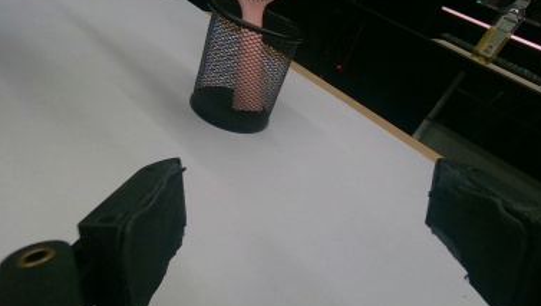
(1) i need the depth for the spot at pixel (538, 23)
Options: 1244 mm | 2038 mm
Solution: 1244 mm
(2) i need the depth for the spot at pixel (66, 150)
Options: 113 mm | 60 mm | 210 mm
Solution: 210 mm
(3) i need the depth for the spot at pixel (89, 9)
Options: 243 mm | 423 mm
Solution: 423 mm
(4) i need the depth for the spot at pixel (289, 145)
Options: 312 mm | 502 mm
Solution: 312 mm
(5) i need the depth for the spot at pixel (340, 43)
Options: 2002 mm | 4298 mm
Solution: 2002 mm
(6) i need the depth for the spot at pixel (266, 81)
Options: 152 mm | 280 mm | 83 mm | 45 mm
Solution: 280 mm
